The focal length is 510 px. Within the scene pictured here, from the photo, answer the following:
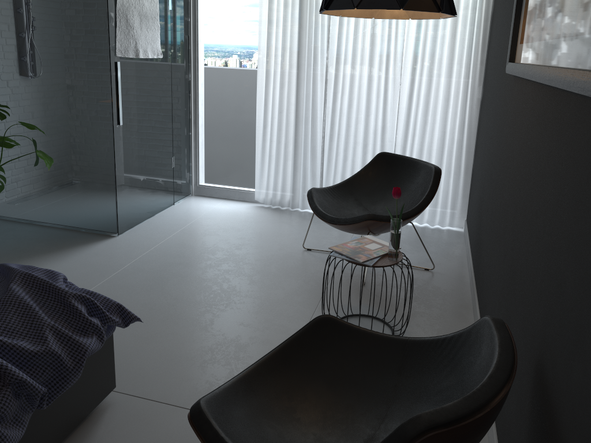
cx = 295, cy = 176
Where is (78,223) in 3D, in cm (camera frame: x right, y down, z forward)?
(-164, 36, 387)

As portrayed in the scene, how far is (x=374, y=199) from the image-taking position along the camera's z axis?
3686mm

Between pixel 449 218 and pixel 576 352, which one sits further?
pixel 449 218

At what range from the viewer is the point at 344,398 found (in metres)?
1.67

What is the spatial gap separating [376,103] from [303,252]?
4.60 feet

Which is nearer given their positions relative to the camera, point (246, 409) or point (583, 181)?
point (583, 181)

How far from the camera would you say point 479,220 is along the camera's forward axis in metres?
3.15

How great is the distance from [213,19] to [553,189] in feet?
12.3

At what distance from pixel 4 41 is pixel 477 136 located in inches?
142

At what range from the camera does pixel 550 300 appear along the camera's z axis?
128 cm

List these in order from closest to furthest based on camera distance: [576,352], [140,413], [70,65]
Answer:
[576,352]
[140,413]
[70,65]

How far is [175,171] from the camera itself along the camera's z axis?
4.56 m

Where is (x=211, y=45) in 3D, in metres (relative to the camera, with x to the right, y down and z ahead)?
(-0.76, -1.17, 4.59)

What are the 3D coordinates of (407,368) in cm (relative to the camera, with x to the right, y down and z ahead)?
(37, 63, 166)

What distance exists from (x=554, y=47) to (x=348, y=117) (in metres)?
2.74

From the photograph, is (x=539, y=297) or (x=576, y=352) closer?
(x=576, y=352)

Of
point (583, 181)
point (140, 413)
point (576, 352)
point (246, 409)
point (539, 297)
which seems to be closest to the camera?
point (576, 352)

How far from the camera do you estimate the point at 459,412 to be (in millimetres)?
1060

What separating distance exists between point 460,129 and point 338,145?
995 mm

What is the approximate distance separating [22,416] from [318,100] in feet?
10.9

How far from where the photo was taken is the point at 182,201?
4.70m

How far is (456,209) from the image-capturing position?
4184 mm

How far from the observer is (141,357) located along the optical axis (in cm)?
235
